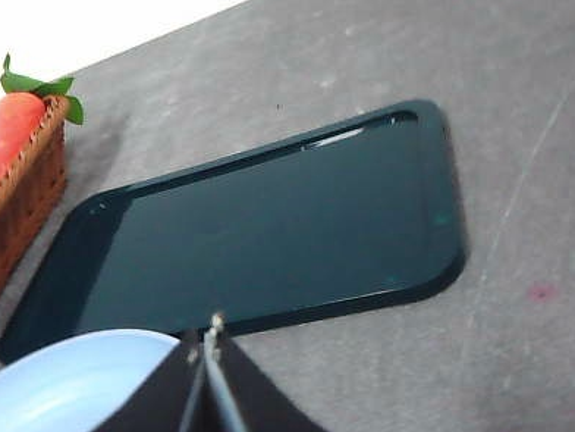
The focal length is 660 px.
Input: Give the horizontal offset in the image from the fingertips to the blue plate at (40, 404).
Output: Left 8.3 cm.
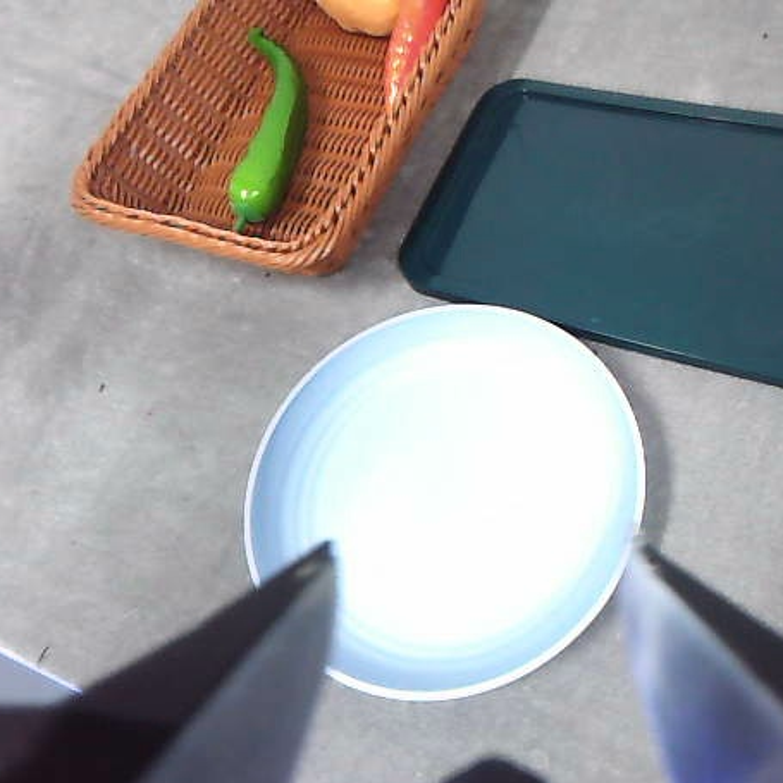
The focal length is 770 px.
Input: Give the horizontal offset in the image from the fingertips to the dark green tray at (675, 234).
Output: Right 10.4 cm.
